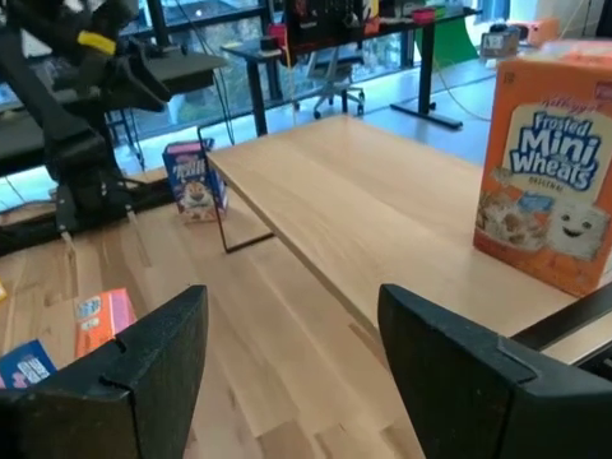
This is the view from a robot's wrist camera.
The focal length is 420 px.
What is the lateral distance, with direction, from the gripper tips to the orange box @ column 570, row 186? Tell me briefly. About 0.147 meters to the right, I think.
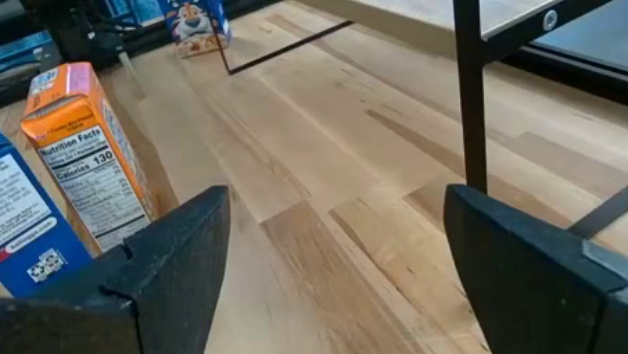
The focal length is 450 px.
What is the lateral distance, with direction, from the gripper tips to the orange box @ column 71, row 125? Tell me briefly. About 0.141 meters to the left, I think.
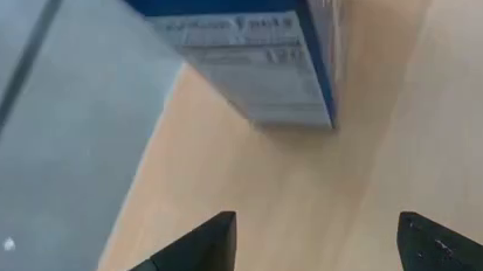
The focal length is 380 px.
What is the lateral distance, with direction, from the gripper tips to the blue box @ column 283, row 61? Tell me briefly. About 0.011 meters to the left, I think.
